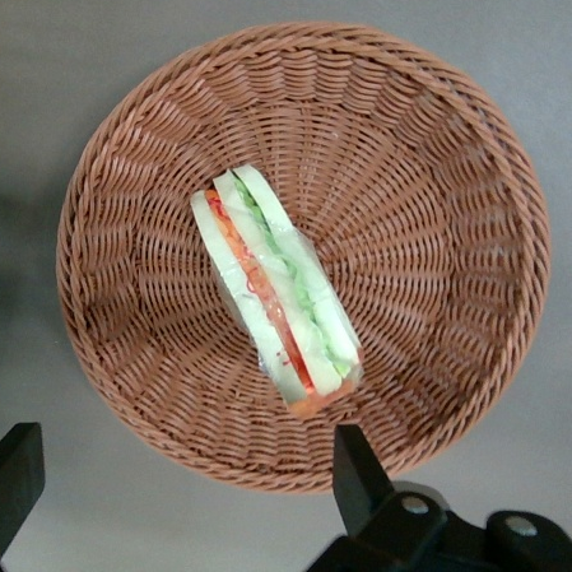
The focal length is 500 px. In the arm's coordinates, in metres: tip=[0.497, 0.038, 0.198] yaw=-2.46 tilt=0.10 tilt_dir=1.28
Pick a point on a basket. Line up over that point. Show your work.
Basket: pixel (429, 152)
Spot straight below the gripper: (227, 301)
Error right in the image ~ 0.125 m
Error up in the image ~ 0.092 m
Image right, in the arm's axes = (cos(yaw), sin(yaw)) = (cos(-2.46), sin(-2.46)) = (-0.777, -0.630)
Image up, in the arm's axes = (-sin(yaw), cos(yaw)) = (0.630, -0.777)
Move = error right * image right + error up * image up = 0.125 * (-0.777, -0.630) + 0.092 * (0.630, -0.777) = (-0.039, -0.150) m
Target = tip + move = (0.497, 0.038) + (-0.039, -0.150) = (0.458, -0.112) m
Distance to move = sqrt((-0.039)**2 + (-0.150)**2) = 0.155 m
Lined up already (within 0.02 m)? 0.155 >= 0.02, so no
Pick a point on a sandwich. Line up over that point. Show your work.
Sandwich: pixel (277, 300)
Spot straight below the gripper: (227, 301)
Error right in the image ~ 0.029 m
Error up in the image ~ 0.017 m
Image right, in the arm's axes = (cos(yaw), sin(yaw)) = (cos(-2.46), sin(-2.46)) = (-0.777, -0.630)
Image up, in the arm's axes = (-sin(yaw), cos(yaw)) = (0.630, -0.777)
Move = error right * image right + error up * image up = 0.029 * (-0.777, -0.630) + 0.017 * (0.630, -0.777) = (-0.012, -0.031) m
Target = tip + move = (0.497, 0.038) + (-0.012, -0.031) = (0.485, 0.007) m
Distance to move = sqrt((-0.012)**2 + (-0.031)**2) = 0.033 m
Lined up already (within 0.02 m)? 0.033 >= 0.02, so no
